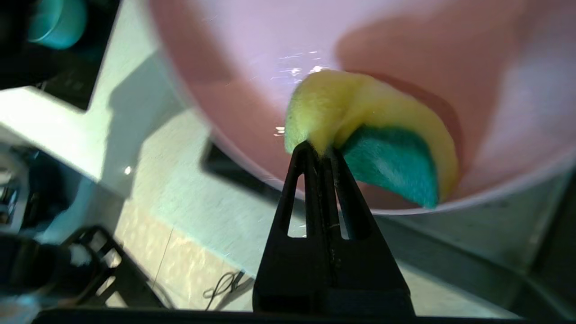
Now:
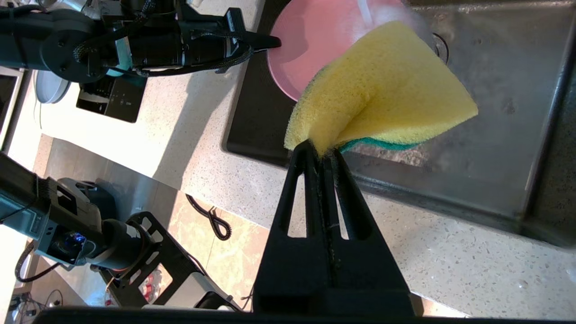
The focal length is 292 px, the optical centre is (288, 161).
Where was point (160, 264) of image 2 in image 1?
[113, 294]
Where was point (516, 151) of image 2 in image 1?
[529, 200]
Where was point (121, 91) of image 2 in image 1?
[67, 69]
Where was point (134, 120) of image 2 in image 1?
[85, 109]
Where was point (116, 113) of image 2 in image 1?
[59, 94]
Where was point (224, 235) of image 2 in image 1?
hidden
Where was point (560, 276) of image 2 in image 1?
out of view
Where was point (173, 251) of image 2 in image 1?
[132, 279]
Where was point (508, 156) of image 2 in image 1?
[520, 204]
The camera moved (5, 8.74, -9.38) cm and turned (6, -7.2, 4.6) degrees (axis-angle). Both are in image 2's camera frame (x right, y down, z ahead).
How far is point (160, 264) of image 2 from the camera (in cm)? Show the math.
Match in image 1: (113, 294)
Lens distortion: small
Without the rotation = (113, 294) rotated by (-6, 7.2, -4.6) degrees = (164, 335)
Parallax in y = 335 - 264 = 71 px
Pixels from centre = 335 - 161 = 174 px
Depth = (focal length * move down - pixels from centre * move ahead) / parallax = (292 * 8.74 - 174 * (-9.38)) / 71 = (2552.08 - (-1632.12)) / 71 = 4184.2 / 71 = 58.9 cm
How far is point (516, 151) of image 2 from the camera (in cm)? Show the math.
Match in image 1: (529, 200)
Lens distortion: small
Without the rotation = (529, 200) rotated by (-6, 7.2, -4.6) degrees = (608, 215)
Parallax in x = 608 - 516 = 92 px
Pixels from centre = 608 - 288 = 320 px
Depth = (focal length * move right - pixels from centre * move ahead) / parallax = (292 * 5 - 320 * (-9.38)) / 92 = (1460 - (-3001.6)) / 92 = 4461.6 / 92 = 48.5 cm
